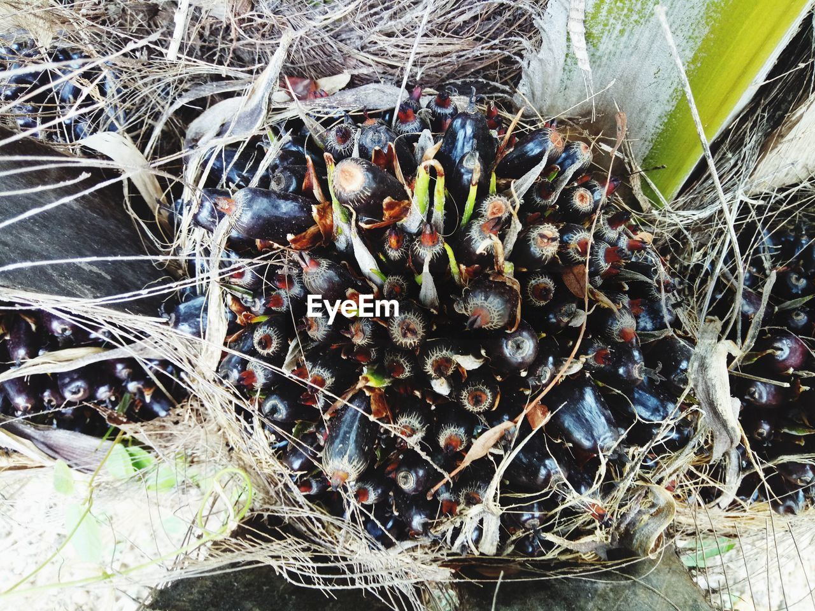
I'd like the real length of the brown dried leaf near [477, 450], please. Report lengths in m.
Approx. 0.065 meters

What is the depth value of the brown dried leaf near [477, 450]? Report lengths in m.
Approx. 0.340 meters

